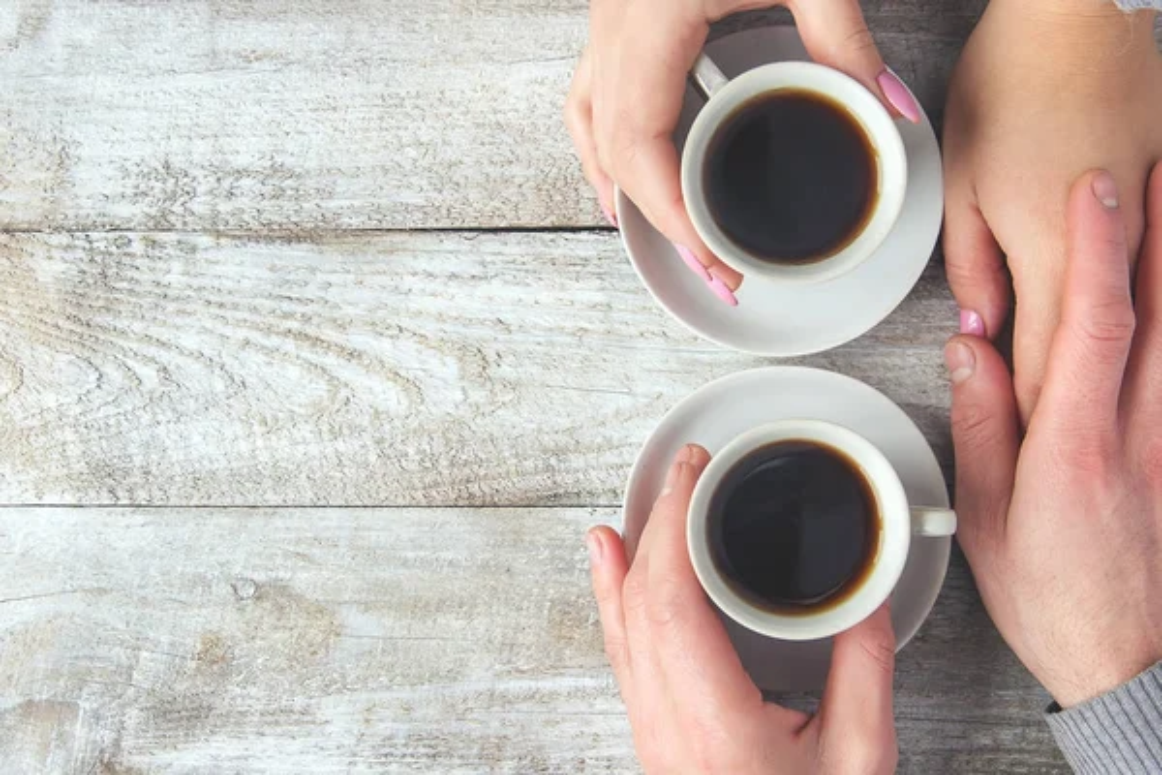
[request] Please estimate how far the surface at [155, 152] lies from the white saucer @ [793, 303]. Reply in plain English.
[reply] Close to 30.7 cm.
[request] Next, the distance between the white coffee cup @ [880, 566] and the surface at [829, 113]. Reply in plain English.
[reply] roughly 18.5 cm
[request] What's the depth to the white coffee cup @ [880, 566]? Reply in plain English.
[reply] Estimated at 64.5 cm.
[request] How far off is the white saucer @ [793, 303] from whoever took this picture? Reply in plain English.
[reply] It's roughly 69.6 cm from the lens.
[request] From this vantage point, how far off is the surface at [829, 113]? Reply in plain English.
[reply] I'd estimate 65.9 cm.
